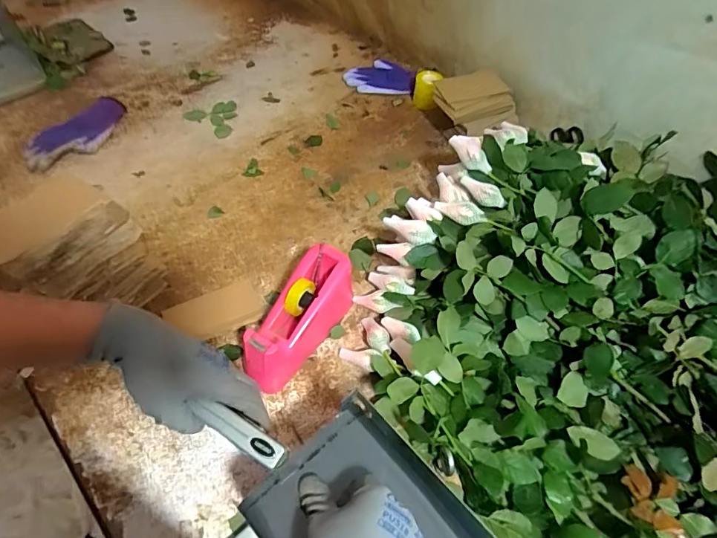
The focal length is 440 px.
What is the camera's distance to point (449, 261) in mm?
636

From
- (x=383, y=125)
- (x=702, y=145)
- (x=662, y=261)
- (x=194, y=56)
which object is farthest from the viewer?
(x=194, y=56)

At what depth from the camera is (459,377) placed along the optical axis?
554mm

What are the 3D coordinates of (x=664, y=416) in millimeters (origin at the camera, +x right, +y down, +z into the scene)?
(370, 178, 529)

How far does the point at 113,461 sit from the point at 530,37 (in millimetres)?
1022

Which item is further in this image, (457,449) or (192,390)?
(457,449)

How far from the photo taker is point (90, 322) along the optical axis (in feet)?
1.224

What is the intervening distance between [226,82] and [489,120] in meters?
0.581

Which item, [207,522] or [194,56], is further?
[194,56]

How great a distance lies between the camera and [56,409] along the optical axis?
0.572 m

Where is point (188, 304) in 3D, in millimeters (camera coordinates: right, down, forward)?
(-262, 54, 673)

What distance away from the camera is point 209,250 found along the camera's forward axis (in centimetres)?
73.2

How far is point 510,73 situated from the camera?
93.6 centimetres

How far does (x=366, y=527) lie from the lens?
12.73 inches

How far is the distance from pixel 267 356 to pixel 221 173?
0.420m

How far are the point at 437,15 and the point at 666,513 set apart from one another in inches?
39.80

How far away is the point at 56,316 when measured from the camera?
36.8cm

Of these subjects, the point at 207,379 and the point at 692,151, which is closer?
the point at 207,379

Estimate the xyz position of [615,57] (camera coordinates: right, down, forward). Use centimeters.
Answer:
(44.9, -36.9, 76.3)

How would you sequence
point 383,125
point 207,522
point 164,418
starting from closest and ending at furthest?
point 164,418, point 207,522, point 383,125

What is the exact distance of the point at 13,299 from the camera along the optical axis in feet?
1.194

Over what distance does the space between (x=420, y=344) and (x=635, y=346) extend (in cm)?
29.2

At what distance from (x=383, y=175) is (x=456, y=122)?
0.570 feet
